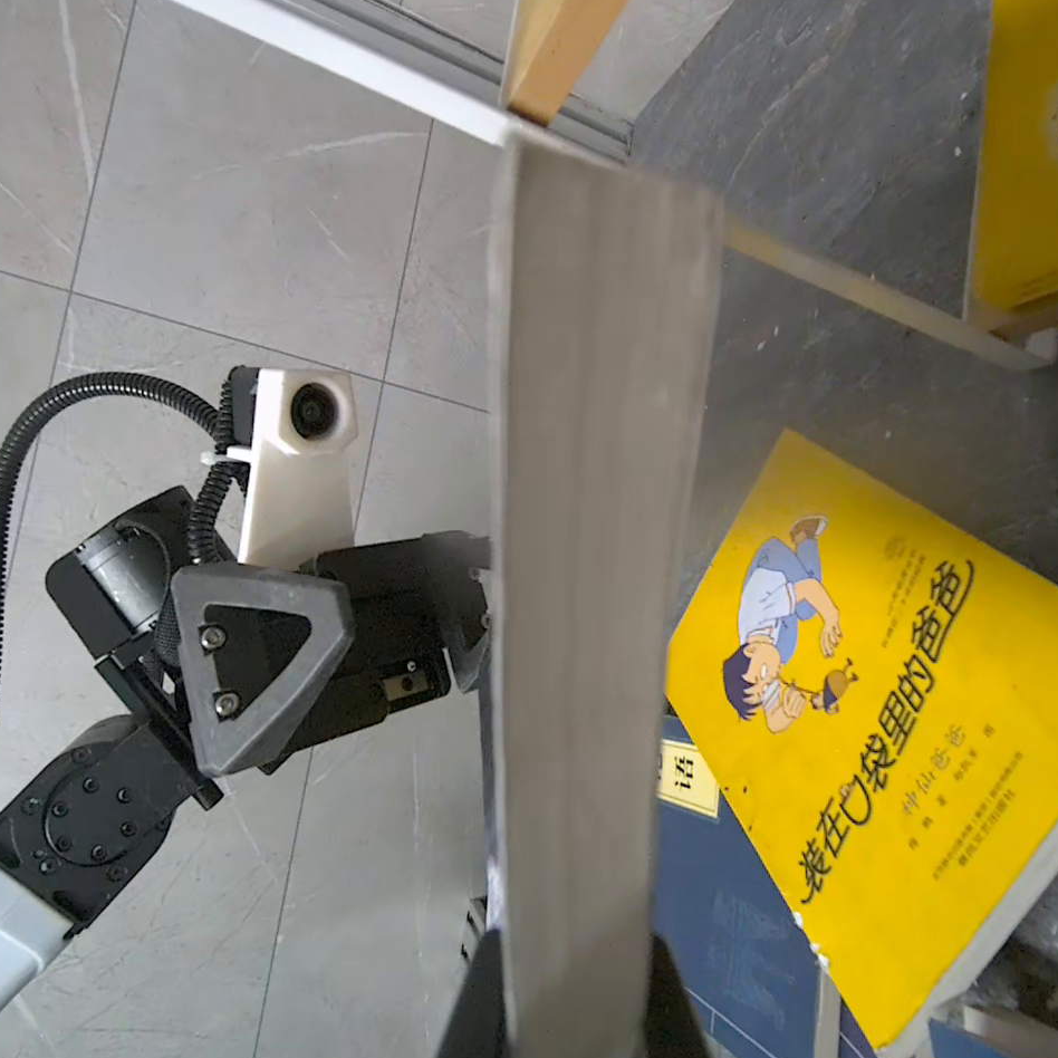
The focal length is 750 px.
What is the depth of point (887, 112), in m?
0.37
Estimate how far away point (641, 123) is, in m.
0.69
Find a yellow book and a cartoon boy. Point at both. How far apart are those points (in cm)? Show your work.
Yellow book: at (921, 713), depth ≈ 26.1 cm
Cartoon boy: at (779, 597), depth ≈ 34.9 cm
Difference in the image plane ≈ 4.1 cm
Depth difference = 34.9 − 26.1 = 8.8 cm
Straight-line distance = √(difference in the image plane² + depth difference²) = √(4.1² + 8.8²) = 9.7 cm
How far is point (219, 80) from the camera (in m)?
0.65
